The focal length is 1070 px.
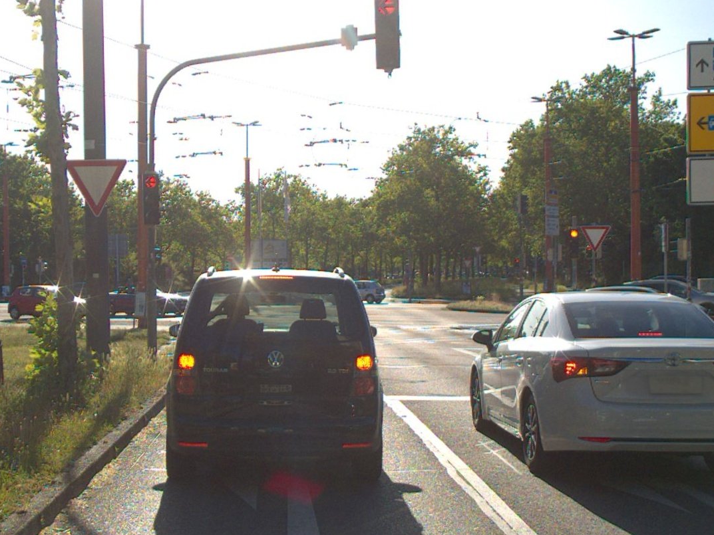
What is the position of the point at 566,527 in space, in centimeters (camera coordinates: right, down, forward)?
(135, 161, 704)

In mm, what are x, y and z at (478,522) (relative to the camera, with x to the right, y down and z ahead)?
(794, 1593, 7078)

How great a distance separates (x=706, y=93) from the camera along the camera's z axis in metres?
23.0

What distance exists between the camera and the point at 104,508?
7.26m

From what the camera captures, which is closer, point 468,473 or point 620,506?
point 620,506

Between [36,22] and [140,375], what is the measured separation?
446cm

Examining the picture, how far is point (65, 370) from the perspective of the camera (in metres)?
12.1

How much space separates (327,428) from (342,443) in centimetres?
17

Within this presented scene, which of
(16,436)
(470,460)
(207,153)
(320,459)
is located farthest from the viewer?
(207,153)

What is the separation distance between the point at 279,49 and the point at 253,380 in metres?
10.4

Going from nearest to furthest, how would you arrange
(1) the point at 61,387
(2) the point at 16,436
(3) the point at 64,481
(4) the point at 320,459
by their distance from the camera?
1. (3) the point at 64,481
2. (4) the point at 320,459
3. (2) the point at 16,436
4. (1) the point at 61,387

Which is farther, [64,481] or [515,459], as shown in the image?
[515,459]

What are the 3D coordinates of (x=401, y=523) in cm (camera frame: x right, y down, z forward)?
(29, 159, 700)

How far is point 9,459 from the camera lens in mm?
7947

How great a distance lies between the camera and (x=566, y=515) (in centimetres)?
734

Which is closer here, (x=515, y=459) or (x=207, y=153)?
(x=515, y=459)

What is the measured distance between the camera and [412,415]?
12.8m

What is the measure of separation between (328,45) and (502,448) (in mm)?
9045

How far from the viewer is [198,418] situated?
25.7 feet

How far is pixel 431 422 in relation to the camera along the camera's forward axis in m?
12.1

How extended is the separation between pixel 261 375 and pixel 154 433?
3.39 metres

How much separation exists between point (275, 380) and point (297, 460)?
1.35 metres

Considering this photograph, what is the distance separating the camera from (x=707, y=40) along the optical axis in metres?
23.1
